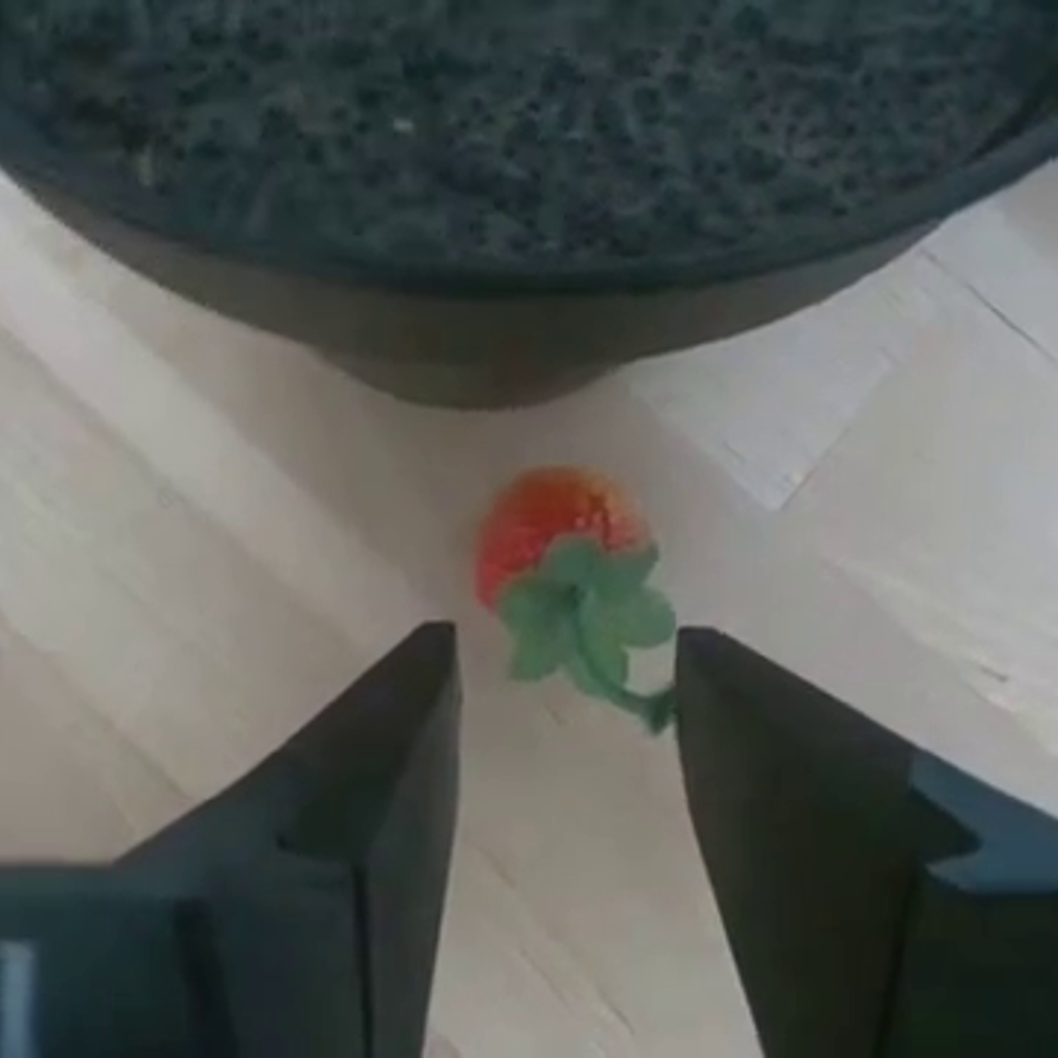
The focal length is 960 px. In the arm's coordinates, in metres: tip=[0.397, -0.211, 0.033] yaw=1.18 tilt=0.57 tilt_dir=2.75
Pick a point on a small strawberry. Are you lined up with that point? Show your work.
Small strawberry: pixel (562, 553)
Going straight down, the gripper lands at: (557, 705)
Offset right in the image ~ 0.000 m
Offset up in the image ~ 0.021 m
Image right, in the arm's axes = (cos(yaw), sin(yaw)) = (cos(1.18), sin(1.18)) = (0.381, 0.925)
Image up, in the arm's axes = (-sin(yaw), cos(yaw)) = (-0.925, 0.381)
Move = offset right * image right + offset up * image up = 0.000 * (0.381, 0.925) + 0.021 * (-0.925, 0.381) = (-0.019, 0.008) m
Goal = tip + move = (0.397, -0.211) + (-0.019, 0.008) = (0.378, -0.203) m
Distance to move = sqrt((-0.019)**2 + 0.008**2) = 0.021 m
Lined up (within 0.02 m)? 0.021 >= 0.02, so no
